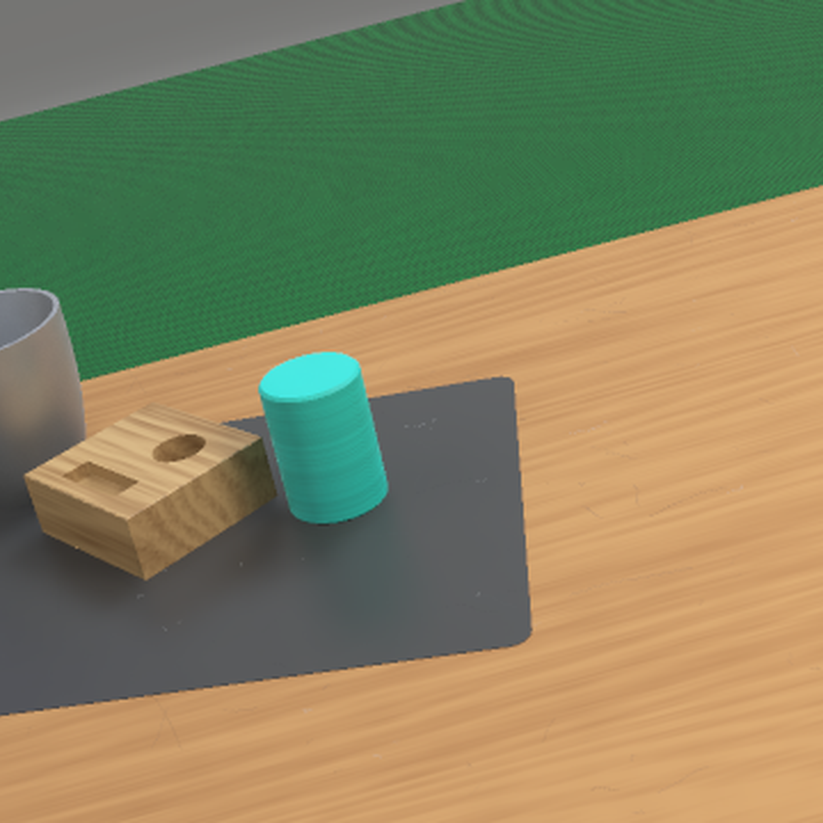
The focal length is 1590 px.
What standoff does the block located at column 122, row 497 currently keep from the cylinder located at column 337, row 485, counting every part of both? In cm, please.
0.8 centimetres
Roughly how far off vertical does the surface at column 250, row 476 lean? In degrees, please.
0°
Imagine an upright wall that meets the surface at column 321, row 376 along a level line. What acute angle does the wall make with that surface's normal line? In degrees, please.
0°
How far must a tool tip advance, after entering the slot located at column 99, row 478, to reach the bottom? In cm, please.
0.6 centimetres
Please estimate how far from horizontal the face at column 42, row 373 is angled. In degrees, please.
88°
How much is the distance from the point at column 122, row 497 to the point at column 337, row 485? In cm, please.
8.6 centimetres
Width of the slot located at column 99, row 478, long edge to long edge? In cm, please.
1.4 centimetres
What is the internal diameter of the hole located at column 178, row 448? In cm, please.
2.3 centimetres
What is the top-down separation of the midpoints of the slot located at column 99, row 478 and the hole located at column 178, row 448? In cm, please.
3.5 centimetres
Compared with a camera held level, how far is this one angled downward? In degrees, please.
26°
